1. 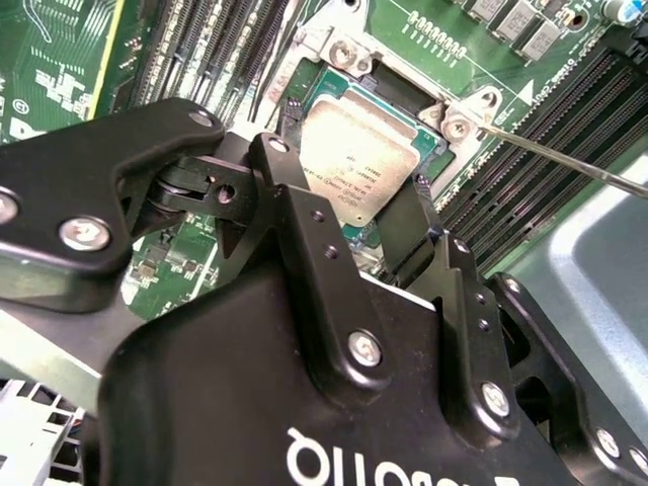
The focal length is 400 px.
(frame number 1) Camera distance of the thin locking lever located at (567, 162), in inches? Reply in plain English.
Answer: 4.1 inches, roughly.
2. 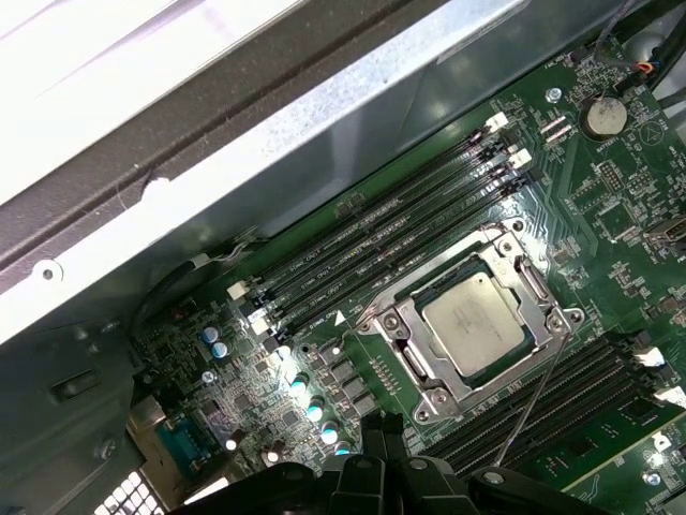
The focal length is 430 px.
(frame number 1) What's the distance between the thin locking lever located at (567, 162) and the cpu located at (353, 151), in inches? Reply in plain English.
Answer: approx 2.5 inches
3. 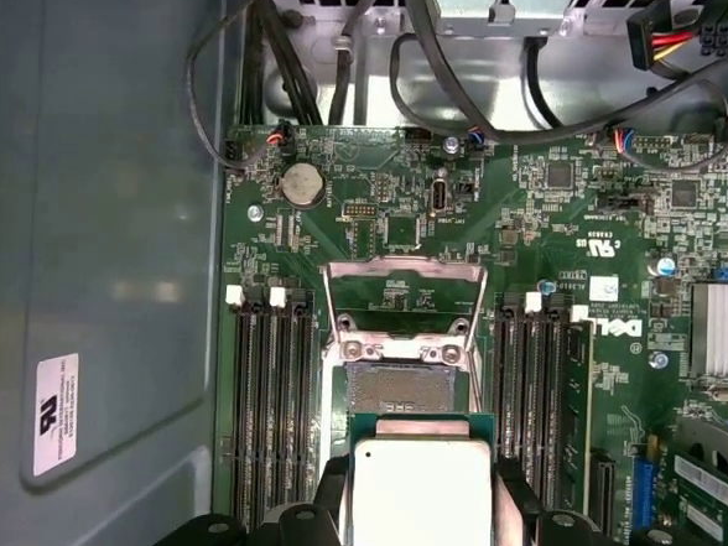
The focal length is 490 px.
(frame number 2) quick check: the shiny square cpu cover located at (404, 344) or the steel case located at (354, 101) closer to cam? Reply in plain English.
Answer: Closer: the steel case
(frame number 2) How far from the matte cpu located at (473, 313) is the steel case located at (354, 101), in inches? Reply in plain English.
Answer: It comes to 6.4 inches.
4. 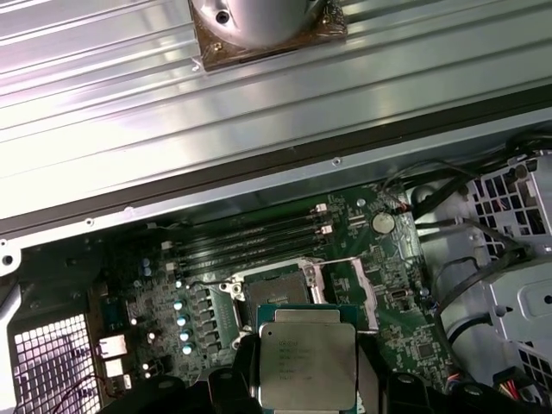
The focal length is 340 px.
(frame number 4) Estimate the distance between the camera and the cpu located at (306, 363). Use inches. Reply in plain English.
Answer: Approximately 5.7 inches.
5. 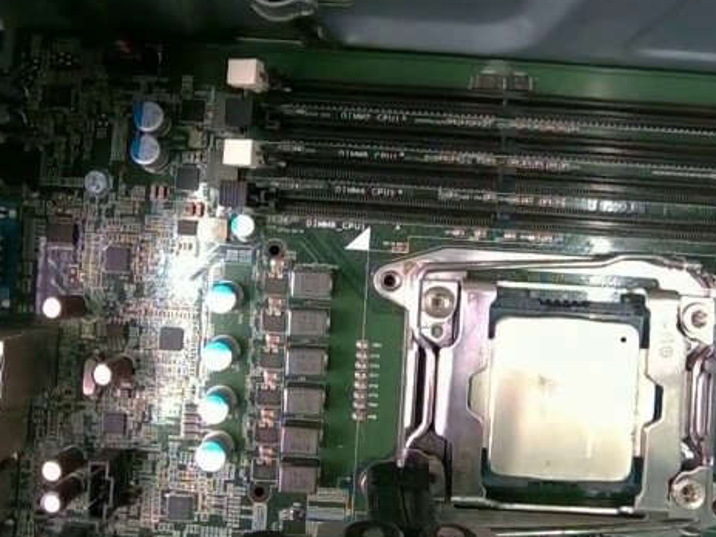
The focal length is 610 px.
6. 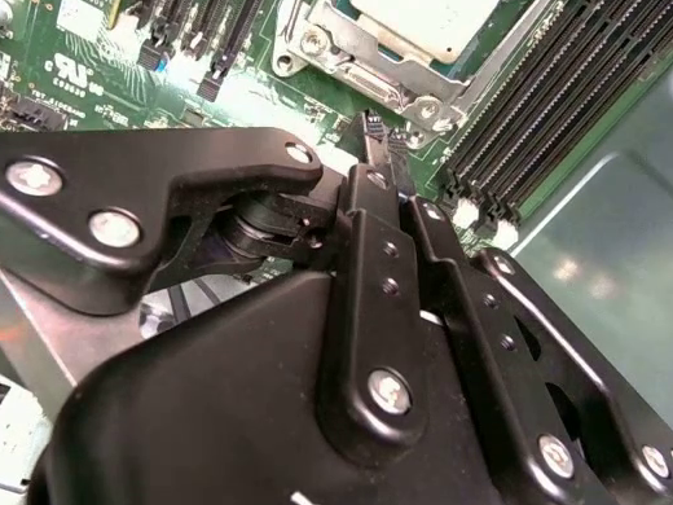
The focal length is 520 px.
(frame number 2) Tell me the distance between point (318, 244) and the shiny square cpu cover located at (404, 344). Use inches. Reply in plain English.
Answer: Around 2.7 inches, point to point.
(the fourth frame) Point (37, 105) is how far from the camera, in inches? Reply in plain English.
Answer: The depth is 14.9 inches.
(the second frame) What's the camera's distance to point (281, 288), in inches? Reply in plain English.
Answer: I'd say 8.6 inches.
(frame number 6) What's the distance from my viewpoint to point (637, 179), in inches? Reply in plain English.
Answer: About 6.9 inches.
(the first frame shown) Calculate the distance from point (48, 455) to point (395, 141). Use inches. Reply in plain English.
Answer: 9.2 inches or so.
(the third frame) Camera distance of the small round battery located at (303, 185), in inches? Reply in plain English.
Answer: The depth is 9.3 inches.
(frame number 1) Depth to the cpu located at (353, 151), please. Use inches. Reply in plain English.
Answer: Roughly 5.5 inches from the viewpoint.
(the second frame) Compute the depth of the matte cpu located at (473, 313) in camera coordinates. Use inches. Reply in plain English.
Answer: I'd say 8.3 inches.
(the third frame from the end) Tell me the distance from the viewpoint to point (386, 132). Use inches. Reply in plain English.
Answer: Approximately 7.2 inches.
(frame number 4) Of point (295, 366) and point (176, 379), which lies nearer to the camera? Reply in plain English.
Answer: The nearer one is point (176, 379).
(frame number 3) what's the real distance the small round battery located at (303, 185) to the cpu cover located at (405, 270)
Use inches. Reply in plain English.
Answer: Close to 2.5 inches.
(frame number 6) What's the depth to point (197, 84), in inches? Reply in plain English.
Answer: Point (197, 84) sits about 6.5 inches away.
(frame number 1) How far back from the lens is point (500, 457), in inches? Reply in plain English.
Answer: About 2.9 inches from the camera.
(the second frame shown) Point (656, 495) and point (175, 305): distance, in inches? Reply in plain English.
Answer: Just about 10.6 inches.
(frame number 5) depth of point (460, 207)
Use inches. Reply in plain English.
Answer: 6.6 inches from the camera.
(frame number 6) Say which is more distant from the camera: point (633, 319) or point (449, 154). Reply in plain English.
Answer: Point (449, 154), I'd say.
